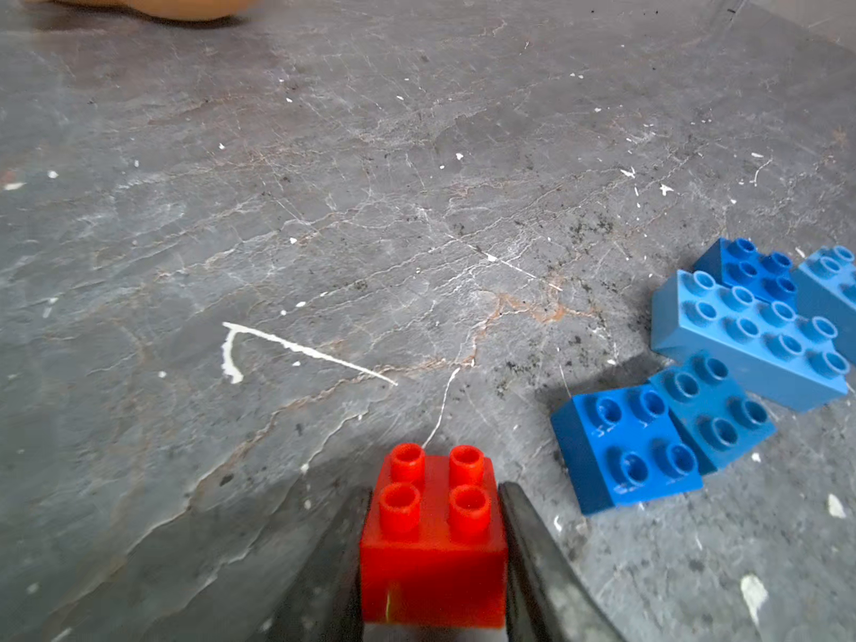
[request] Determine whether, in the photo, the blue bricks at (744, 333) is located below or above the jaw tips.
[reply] Above.
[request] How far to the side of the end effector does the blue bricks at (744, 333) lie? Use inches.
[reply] Right 4.7 in.
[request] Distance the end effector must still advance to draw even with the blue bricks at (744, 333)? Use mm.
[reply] 56 mm.
